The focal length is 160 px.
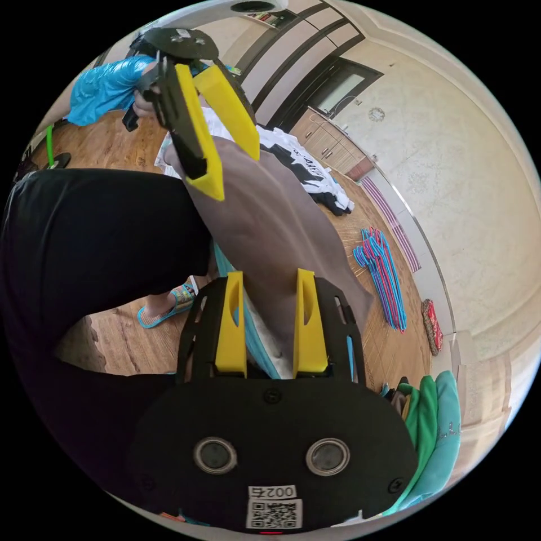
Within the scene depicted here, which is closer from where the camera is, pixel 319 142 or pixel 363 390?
pixel 363 390

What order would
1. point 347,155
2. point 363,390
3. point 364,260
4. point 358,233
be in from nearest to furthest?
point 363,390 → point 364,260 → point 358,233 → point 347,155

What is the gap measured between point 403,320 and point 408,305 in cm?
70.7

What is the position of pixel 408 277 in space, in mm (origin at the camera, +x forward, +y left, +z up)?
(1247, -1378, -45)

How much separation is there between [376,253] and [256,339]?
451 mm

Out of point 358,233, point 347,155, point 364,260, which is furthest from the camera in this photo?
point 347,155

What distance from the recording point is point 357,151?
128.9cm

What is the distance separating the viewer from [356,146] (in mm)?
1275

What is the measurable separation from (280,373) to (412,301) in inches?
57.37

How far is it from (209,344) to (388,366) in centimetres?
61.7

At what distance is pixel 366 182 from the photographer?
5.422 feet

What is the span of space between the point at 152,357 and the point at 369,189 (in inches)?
100.91

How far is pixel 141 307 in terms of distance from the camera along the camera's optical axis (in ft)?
1.841

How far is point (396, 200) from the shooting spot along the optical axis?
1.452 m

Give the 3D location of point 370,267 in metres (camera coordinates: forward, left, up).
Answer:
(0.554, -0.388, 0.023)

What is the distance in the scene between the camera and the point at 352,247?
1.754 ft

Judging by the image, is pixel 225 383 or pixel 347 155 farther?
pixel 347 155

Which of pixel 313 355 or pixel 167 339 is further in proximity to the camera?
pixel 167 339

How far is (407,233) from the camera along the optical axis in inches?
57.42

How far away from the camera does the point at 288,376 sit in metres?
0.192

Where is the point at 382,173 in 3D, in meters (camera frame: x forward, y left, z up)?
(1.470, -1.392, 1.255)

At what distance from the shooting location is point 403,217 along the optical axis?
1445mm

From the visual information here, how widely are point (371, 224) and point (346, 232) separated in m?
0.686
